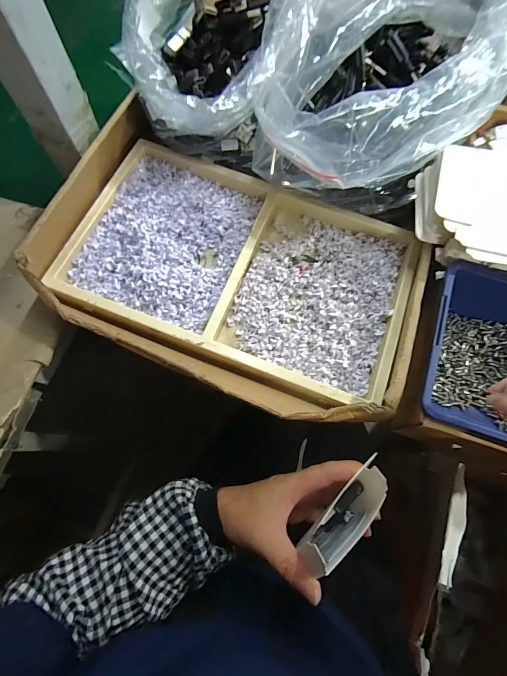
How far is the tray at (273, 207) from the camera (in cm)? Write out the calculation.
Edges: (54, 259), (395, 378)
True size ≈ 35.7 cm
Size in the image = √((395 - 54)² + (378 - 259)²) = 361 px
Focal length ≈ 320 px
Distance = focal length · true size / size in the image = 320 · 35.7 / 361 = 31.6 cm
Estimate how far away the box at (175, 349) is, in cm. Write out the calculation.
Edges: (36, 221), (419, 410)
True size ≈ 40.6 cm
Size in the image = √((419 - 36)² + (410 - 221)²) = 427 px
Distance = focal length · true size / size in the image = 320 · 40.6 / 427 = 30.4 cm
